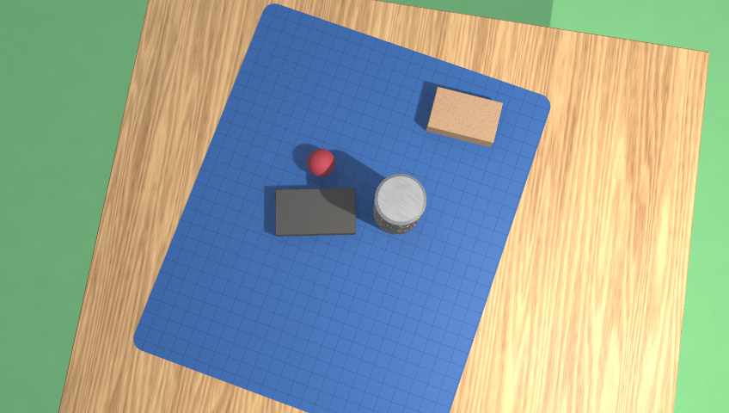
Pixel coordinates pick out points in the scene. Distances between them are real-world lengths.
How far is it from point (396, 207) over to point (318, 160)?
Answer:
~15.4 cm.
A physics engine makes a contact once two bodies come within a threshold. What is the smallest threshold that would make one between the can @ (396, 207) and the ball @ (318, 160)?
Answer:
~7.4 cm.
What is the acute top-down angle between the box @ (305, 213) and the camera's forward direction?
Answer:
~89°.
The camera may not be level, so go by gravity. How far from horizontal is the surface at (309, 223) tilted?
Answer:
~0°.
